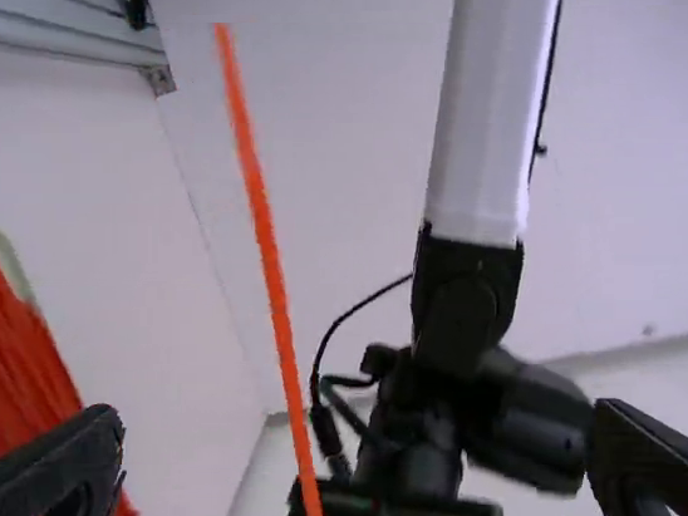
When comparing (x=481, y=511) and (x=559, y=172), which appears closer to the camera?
(x=481, y=511)

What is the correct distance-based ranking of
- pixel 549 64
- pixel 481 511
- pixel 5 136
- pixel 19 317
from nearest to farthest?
pixel 481 511
pixel 549 64
pixel 19 317
pixel 5 136

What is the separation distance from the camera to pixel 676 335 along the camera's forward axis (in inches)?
33.24

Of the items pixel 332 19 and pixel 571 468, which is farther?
pixel 332 19

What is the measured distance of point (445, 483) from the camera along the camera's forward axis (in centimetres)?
24.6

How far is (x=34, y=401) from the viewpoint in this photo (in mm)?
435

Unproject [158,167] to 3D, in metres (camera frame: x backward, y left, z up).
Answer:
(-0.763, 0.286, 0.140)

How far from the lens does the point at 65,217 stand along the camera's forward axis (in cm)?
53.5

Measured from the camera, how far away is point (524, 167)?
0.261 metres

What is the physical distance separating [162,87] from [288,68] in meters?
0.207

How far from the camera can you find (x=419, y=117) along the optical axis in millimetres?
775

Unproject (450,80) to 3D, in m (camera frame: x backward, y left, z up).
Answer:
(-0.266, -0.058, 0.097)

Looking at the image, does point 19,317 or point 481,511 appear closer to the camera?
point 481,511

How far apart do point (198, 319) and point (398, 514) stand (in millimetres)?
612

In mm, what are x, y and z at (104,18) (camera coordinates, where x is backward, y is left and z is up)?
(-633, 310, 311)

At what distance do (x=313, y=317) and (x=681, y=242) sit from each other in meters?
0.633

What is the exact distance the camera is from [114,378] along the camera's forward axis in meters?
0.556

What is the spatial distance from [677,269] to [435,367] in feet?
2.403

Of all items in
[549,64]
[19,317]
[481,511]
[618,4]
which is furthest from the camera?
[618,4]

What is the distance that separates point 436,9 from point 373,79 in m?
0.138

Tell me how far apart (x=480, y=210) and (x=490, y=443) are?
13.6 cm

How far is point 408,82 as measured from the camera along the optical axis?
2.500 ft

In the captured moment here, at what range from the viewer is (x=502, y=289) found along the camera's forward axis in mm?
265
